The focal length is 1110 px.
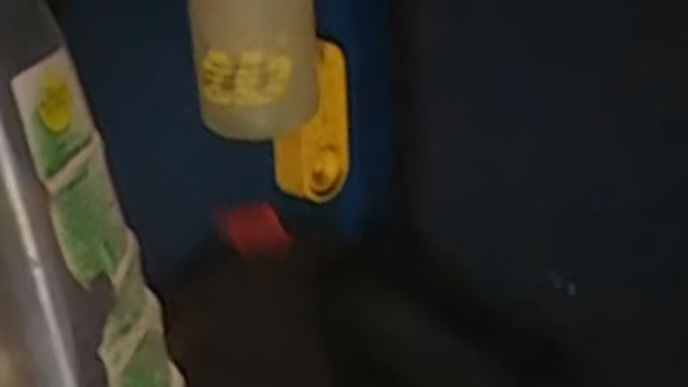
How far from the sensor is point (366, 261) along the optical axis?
0.757m

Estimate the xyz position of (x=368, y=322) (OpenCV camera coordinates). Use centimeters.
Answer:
(1.5, 8.3, 71.7)

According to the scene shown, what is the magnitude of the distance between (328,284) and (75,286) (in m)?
0.470

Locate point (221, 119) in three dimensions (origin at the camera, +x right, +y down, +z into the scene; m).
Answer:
(-0.040, -0.025, 0.363)

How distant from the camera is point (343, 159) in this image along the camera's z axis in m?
0.746

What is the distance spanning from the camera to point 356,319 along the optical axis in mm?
717

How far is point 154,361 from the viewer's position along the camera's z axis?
29.2cm

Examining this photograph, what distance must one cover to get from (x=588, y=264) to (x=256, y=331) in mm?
219

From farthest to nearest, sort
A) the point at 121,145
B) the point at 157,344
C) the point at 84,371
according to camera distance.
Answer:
the point at 121,145 → the point at 157,344 → the point at 84,371

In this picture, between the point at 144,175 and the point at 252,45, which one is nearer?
the point at 252,45

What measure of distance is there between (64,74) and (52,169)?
0.084 ft

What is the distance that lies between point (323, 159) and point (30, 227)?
48.4 centimetres

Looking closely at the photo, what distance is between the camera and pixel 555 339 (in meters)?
0.810

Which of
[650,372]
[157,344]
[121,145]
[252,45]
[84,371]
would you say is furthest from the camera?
[650,372]

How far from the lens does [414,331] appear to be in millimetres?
714

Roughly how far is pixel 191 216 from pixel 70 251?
0.430m

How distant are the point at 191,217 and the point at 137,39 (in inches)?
4.91

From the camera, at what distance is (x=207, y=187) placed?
2.209 ft

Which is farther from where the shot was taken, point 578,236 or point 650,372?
point 650,372

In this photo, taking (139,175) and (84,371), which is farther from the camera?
(139,175)

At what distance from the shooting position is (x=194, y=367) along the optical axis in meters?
0.744

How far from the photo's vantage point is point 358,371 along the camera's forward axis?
0.728 meters

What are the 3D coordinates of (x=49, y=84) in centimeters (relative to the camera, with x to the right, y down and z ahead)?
(-7.0, -2.6, 25.7)
